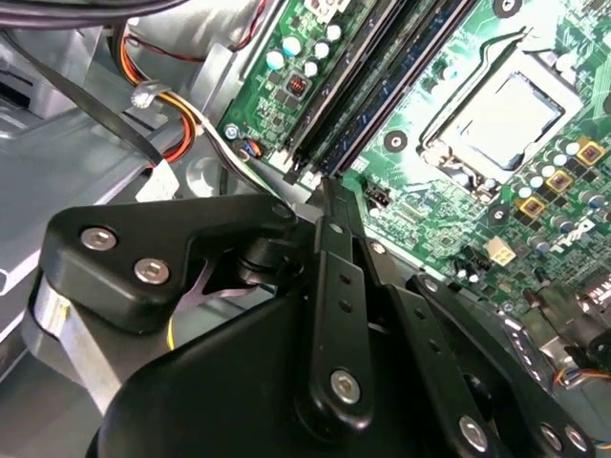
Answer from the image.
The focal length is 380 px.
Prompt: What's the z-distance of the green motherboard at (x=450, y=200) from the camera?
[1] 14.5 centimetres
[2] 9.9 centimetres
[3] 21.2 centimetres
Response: 3

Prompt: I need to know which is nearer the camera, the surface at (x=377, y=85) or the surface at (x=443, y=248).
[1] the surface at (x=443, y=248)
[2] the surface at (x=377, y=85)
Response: 2

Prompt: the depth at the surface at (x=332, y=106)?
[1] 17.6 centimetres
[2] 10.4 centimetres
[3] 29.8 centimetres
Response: 1

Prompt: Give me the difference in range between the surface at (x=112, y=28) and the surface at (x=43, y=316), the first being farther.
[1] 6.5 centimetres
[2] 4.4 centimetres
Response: 1

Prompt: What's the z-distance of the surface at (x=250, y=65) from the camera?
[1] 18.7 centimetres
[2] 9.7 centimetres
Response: 1

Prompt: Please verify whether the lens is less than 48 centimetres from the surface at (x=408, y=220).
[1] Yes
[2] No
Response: 1

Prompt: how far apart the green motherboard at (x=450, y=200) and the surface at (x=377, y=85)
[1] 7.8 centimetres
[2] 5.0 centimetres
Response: 1

